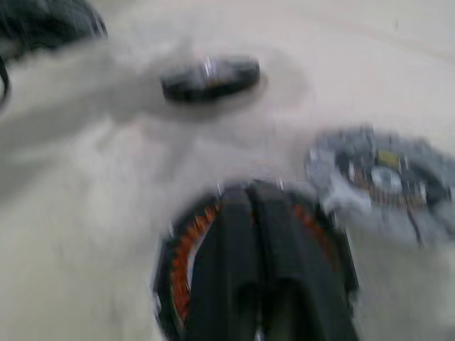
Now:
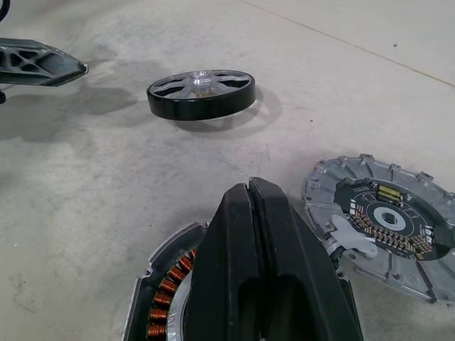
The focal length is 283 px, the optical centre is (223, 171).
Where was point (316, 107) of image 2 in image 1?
[320, 85]
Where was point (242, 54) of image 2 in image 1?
[248, 40]
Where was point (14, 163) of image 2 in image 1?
[47, 152]
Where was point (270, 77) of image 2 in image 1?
[275, 60]
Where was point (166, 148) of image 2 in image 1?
[181, 131]
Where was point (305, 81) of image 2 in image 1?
[309, 61]
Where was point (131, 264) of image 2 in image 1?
[154, 231]
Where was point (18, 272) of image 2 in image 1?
[58, 241]
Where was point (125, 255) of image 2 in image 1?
[148, 224]
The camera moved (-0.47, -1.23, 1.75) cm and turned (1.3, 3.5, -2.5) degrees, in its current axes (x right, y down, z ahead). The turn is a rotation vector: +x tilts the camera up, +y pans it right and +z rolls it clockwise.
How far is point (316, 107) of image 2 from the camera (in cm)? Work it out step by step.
Match in image 1: (320, 85)
Lens distortion: small
Corrected for the turn = (320, 85) rotated by (-1.3, -3.5, 2.5) degrees = (304, 97)
Disparity in x = 304 − 316 = -12 px
Pixels from centre = 304 − 223 = 81 px
Depth = (focal length × move right − pixels from centre × move ahead) ÷ disparity = (283 × (-0.47) − 81 × 1.75) ÷ (-12) = (-133.01 − 141.75) ÷ (-12) = -274.76 ÷ (-12) = 22.9 cm
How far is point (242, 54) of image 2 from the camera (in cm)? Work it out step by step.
Match in image 1: (248, 40)
Lens distortion: small
Corrected for the turn = (248, 40) rotated by (-1.3, -3.5, 2.5) degrees = (236, 49)
Disparity in x = 236 − 242 = -6 px, too small to triangulate
Depth by eye ≈ 29.2 cm
